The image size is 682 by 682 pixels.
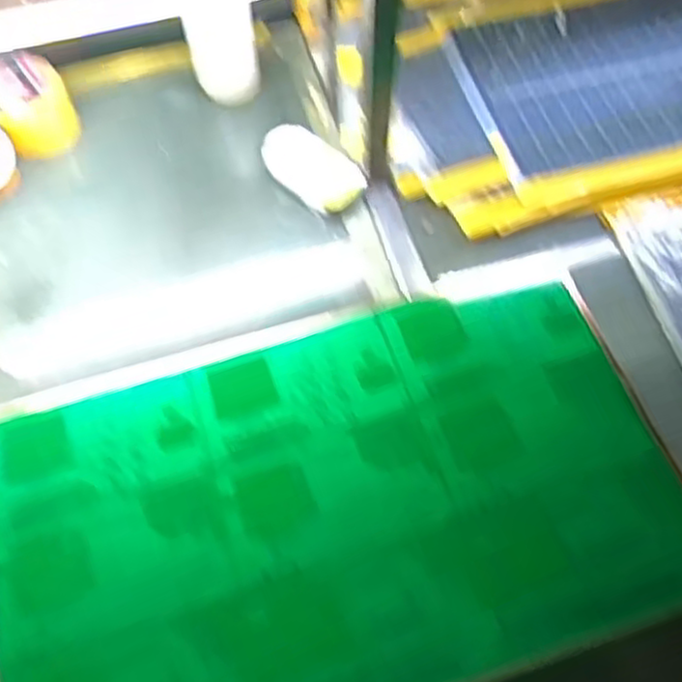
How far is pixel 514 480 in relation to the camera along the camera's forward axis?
0.66 m

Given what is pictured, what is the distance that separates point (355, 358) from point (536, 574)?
260mm

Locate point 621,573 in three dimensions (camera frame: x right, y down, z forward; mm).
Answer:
(238, 197, 613)

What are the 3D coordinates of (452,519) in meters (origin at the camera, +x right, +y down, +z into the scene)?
(0.099, 0.159, 0.642)

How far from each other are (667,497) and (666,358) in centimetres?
16.7

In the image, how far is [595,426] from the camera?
0.67 m

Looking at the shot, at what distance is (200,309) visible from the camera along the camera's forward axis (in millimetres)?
742

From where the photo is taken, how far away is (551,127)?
0.86m

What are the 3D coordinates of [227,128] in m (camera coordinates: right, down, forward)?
(-0.137, -0.256, 0.870)

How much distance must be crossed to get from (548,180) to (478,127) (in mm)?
105

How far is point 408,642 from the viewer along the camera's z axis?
594 millimetres

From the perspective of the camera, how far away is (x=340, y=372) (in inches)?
28.25

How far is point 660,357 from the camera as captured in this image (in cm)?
74.7

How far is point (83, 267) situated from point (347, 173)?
0.31 meters

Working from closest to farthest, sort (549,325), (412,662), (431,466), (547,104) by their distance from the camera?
(412,662) < (431,466) < (549,325) < (547,104)

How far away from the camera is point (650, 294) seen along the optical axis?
77.2cm

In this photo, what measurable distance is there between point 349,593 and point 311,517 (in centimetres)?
7.4

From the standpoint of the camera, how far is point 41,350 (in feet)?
2.38

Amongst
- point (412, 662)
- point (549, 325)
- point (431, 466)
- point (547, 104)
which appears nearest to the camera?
point (412, 662)

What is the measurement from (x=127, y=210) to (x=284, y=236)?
0.19m

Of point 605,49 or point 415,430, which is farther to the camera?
point 605,49

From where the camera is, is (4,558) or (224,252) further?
(224,252)

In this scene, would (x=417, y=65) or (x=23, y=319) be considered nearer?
(x=23, y=319)
